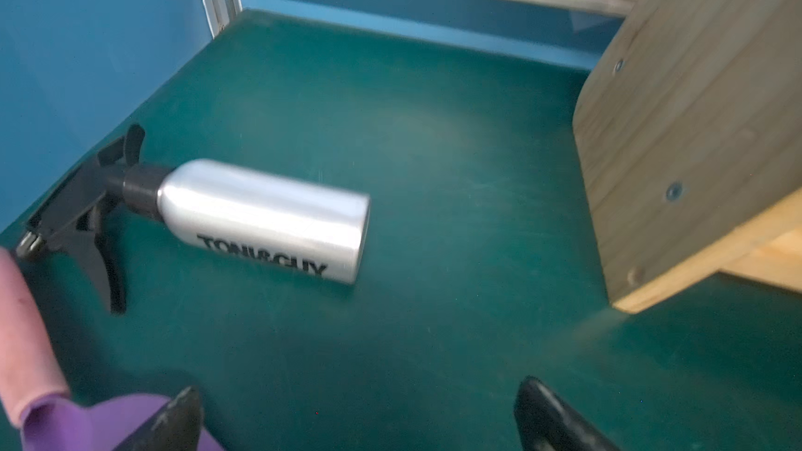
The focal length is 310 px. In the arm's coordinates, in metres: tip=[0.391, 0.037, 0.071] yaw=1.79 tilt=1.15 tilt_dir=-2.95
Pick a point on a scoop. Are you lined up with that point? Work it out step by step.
Scoop: at (70, 434)
Going straight down, the gripper lands at: (344, 429)
Offset right in the image ≈ -0.103 m
Offset up in the image ≈ -0.005 m
Image right, in the arm's axes = (cos(yaw), sin(yaw)) = (cos(1.79), sin(1.79)) = (-0.217, 0.976)
Image up, in the arm's axes = (-sin(yaw), cos(yaw)) = (-0.976, -0.217)
Move = offset right × image right + offset up × image up = -0.103 × (-0.217, 0.976) + (-0.005) × (-0.976, -0.217) = (0.027, -0.099) m
New position = tip + move = (0.391, 0.037) + (0.027, -0.099) = (0.418, -0.062) m
Length of the move = √(0.027² + (-0.099)²) = 0.103 m
Lined up (within 0.02 m)? 0.103 ≥ 0.02, so no
